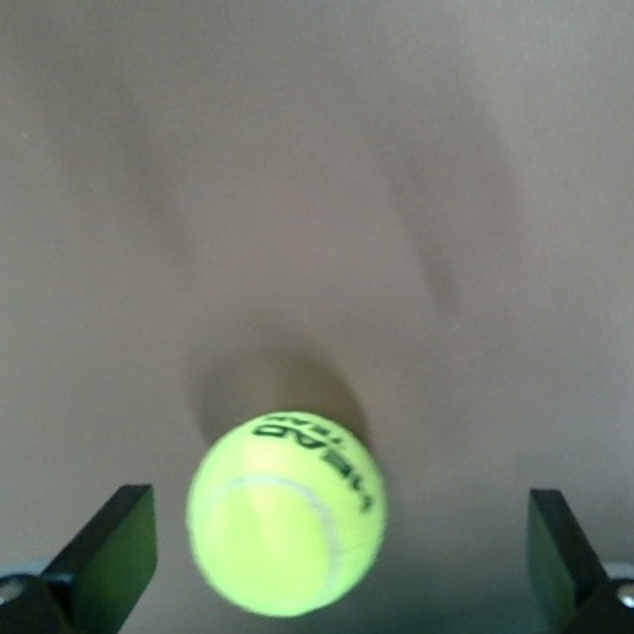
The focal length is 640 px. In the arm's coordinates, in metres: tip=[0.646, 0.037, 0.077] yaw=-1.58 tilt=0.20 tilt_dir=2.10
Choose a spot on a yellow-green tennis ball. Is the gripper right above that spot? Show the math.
Yellow-green tennis ball: at (284, 519)
Going straight down, the gripper lands at: (394, 386)
Error right in the picture: about -0.022 m
Error up in the picture: about -0.016 m
Picture right, in the arm's axes = (cos(yaw), sin(yaw)) = (cos(-1.58), sin(-1.58)) = (-0.009, -1.000)
Picture up, in the arm's axes = (-sin(yaw), cos(yaw)) = (1.000, -0.009)
Move = error right * picture right + error up * picture up = -0.022 * (-0.009, -1.000) + (-0.016) * (1.000, -0.009) = (-0.016, 0.022) m
Target = tip + move = (0.646, 0.037) + (-0.016, 0.022) = (0.630, 0.059) m
Distance to move = sqrt((-0.016)^2 + 0.022^2) = 0.027 m
Lined up (within 0.02 m)? 0.027 >= 0.02, so no
